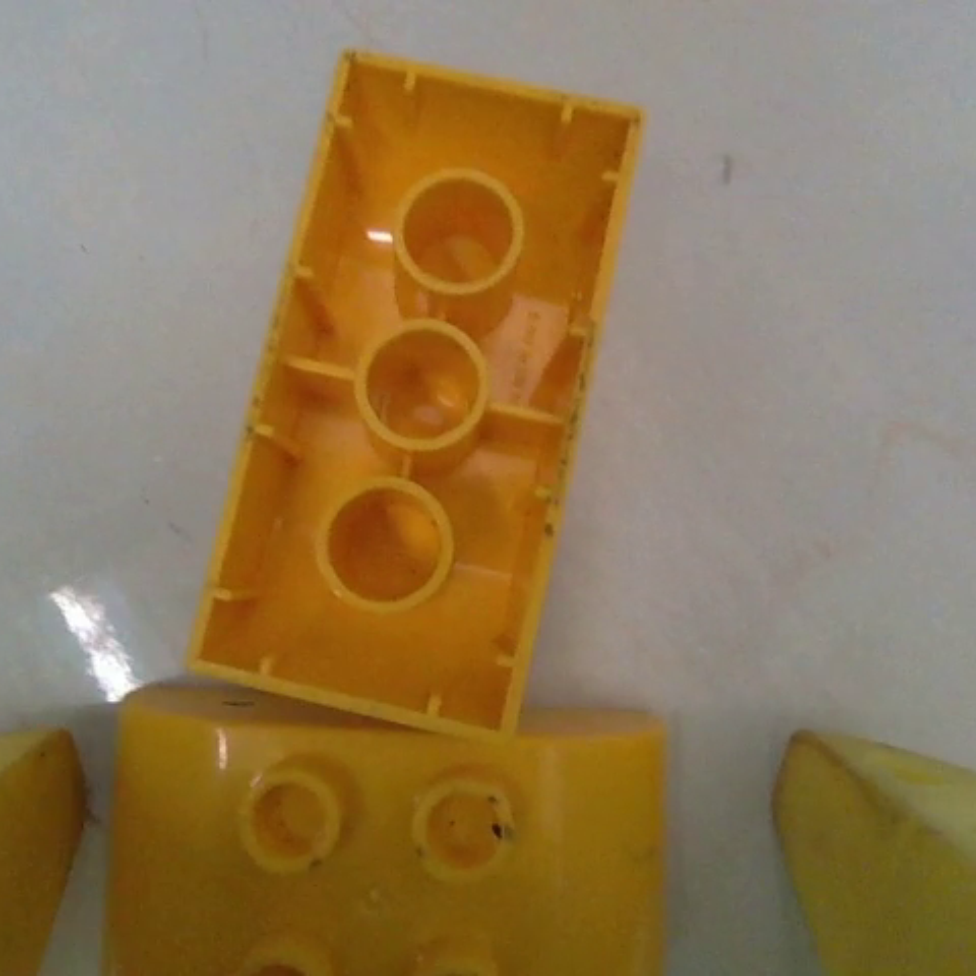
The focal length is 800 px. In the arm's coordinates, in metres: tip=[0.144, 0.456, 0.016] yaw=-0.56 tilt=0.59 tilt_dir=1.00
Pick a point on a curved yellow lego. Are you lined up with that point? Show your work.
Curved yellow lego: pixel (383, 846)
Going straight down, the gripper lands at: (430, 773)
Gap right in the picture ≈ -0.005 m
Gap up in the picture ≈ -0.002 m
Picture right, in the arm's axes = (cos(yaw), sin(yaw)) = (cos(-0.56), sin(-0.56)) = (0.847, -0.531)
Picture up, in the arm's axes = (-sin(yaw), cos(yaw)) = (0.531, 0.847)
Move = gap right × picture right + gap up × picture up = -0.005 × (0.847, -0.531) + (-0.002) × (0.531, 0.847) = (-0.005, 0.001) m
New position = tip + move = (0.144, 0.456) + (-0.005, 0.001) = (0.139, 0.457) m
Distance to move = √((-0.005)² + 0.001²) = 0.005 m
Lined up (within 0.02 m)? 0.005 < 0.02, so yes
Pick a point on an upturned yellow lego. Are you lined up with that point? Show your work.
Upturned yellow lego: pixel (419, 389)
Going straight down, the gripper lands at: (430, 773)
Gap right in the picture ≈ -0.002 m
Gap up in the picture ≈ 0.044 m
Picture right, in the arm's axes = (cos(yaw), sin(yaw)) = (cos(-0.56), sin(-0.56)) = (0.847, -0.531)
Picture up, in the arm's axes = (-sin(yaw), cos(yaw)) = (0.531, 0.847)
Move = gap right × picture right + gap up × picture up = -0.002 × (0.847, -0.531) + 0.044 × (0.531, 0.847) = (0.022, 0.038) m
New position = tip + move = (0.144, 0.456) + (0.022, 0.038) = (0.166, 0.494) m
Distance to move = √(0.022² + 0.038²) = 0.044 m
Lined up (within 0.02 m)? 0.044 ≥ 0.02, so no
